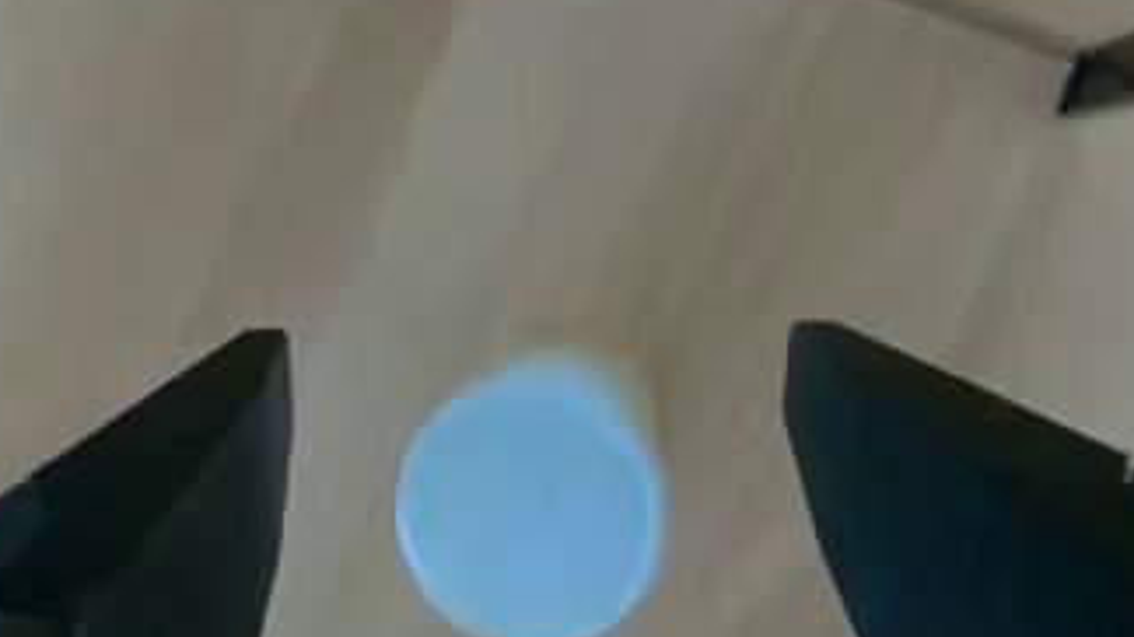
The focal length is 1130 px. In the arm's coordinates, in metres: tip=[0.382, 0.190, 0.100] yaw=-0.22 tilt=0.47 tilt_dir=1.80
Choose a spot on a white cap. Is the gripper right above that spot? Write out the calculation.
White cap: pixel (533, 470)
Spot straight below the gripper: (555, 373)
Offset right in the picture ≈ -0.002 m
Offset up in the picture ≈ -0.010 m
Picture right, in the arm's axes = (cos(yaw), sin(yaw)) = (cos(-0.22), sin(-0.22)) = (0.976, -0.218)
Picture up, in the arm's axes = (-sin(yaw), cos(yaw)) = (0.218, 0.976)
Move = offset right · picture right + offset up · picture up = -0.002 · (0.976, -0.218) + (-0.010) · (0.218, 0.976) = (-0.004, -0.009) m
Goal = tip + move = (0.382, 0.190) + (-0.004, -0.009) = (0.378, 0.181) m
Distance to move = √((-0.004)² + (-0.009)²) = 0.010 m
Lined up (within 0.02 m)? 0.010 < 0.02, so yes
